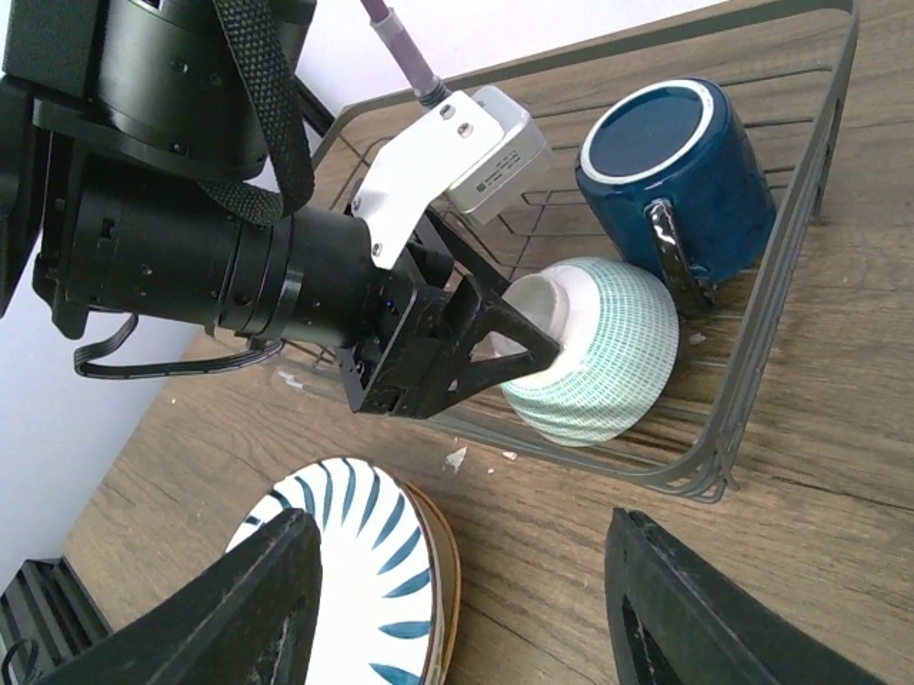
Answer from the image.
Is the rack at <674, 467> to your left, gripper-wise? No.
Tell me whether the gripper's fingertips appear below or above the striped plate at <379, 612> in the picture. Above.
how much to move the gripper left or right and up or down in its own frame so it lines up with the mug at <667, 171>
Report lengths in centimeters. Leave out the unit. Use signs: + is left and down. (-9.9, -3.3)
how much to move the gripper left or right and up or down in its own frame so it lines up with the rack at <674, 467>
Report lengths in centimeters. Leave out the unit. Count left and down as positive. (-7.0, 4.4)
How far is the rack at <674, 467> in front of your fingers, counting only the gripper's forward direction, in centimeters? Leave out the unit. 7.8
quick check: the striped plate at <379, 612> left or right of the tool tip left
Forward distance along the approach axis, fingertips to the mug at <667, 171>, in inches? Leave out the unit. 8.1
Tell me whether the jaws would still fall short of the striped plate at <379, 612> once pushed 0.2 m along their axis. No.
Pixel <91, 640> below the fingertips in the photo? Yes.
